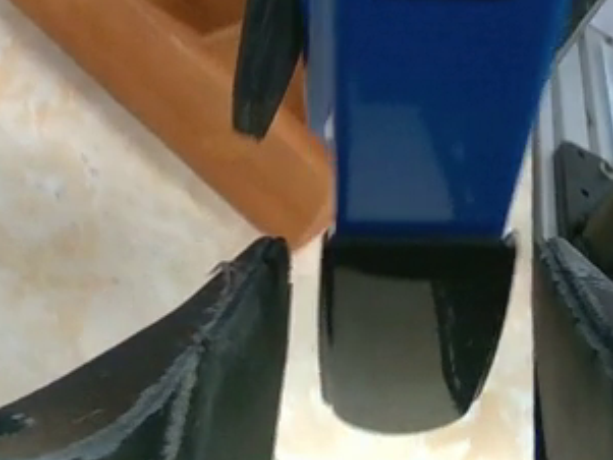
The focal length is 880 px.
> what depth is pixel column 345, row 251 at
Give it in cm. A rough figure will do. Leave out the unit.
11
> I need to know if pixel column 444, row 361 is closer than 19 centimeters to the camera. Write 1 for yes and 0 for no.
1
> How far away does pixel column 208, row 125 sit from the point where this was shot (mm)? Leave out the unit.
380
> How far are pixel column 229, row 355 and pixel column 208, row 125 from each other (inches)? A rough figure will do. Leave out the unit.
11
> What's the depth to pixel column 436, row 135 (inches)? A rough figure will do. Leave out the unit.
4
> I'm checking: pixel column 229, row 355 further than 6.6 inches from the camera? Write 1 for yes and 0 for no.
0
